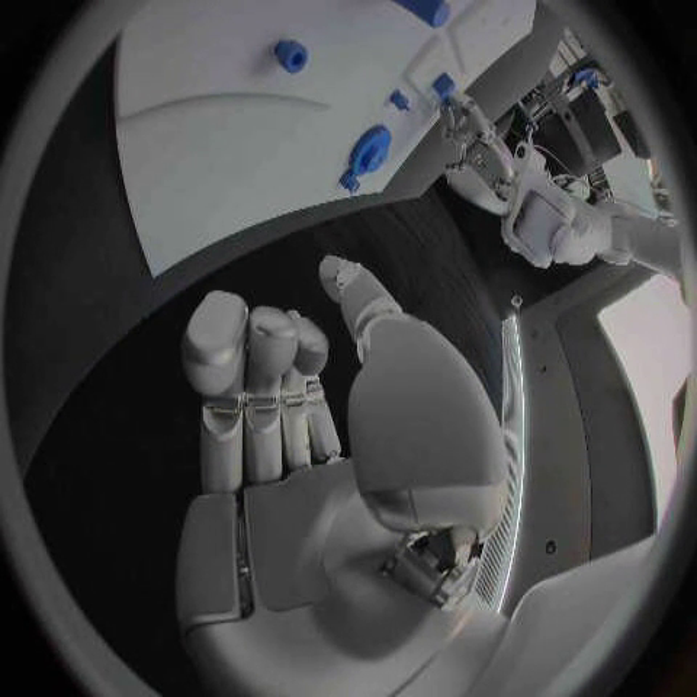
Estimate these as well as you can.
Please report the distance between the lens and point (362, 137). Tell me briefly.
The picture puts point (362, 137) at a depth of 6.6 inches.
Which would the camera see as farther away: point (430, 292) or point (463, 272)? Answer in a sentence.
In terms of distance to the camera, between point (430, 292) and point (463, 272) the larger belongs to point (463, 272).
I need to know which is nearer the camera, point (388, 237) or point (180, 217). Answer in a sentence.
Out of point (388, 237) and point (180, 217), closest to the camera is point (180, 217).
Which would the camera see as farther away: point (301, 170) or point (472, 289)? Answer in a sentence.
Comparing point (301, 170) with point (472, 289), the object at greater depth is point (472, 289).
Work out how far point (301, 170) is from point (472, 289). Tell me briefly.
The distance separating point (301, 170) and point (472, 289) is roughly 87.2 inches.
